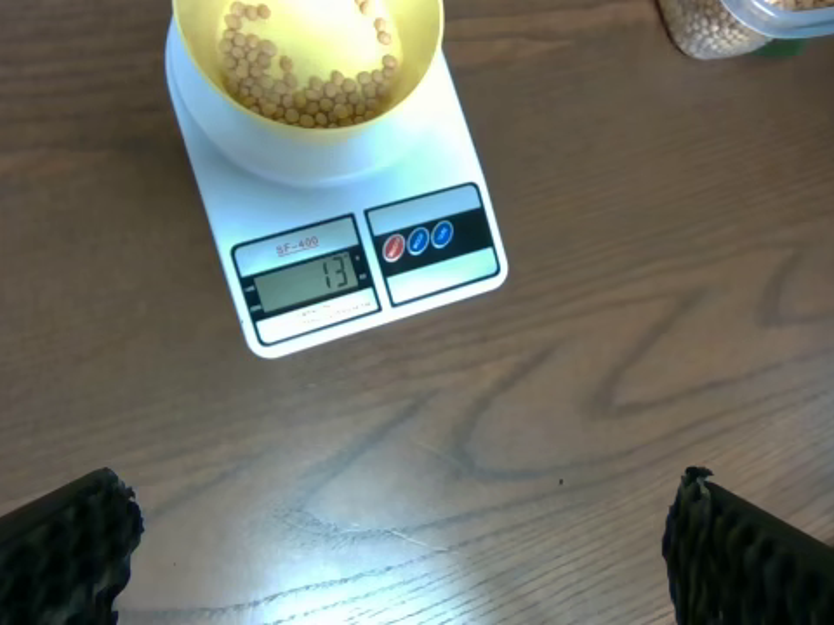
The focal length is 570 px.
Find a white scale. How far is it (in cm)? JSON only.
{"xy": [365, 250], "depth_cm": 30.9}
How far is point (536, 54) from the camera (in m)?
0.36
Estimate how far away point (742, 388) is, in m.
0.37
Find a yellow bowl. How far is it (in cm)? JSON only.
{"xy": [320, 46], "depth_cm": 29.0}
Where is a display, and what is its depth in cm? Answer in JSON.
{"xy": [308, 280], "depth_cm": 30.2}
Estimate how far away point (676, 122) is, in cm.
37.9
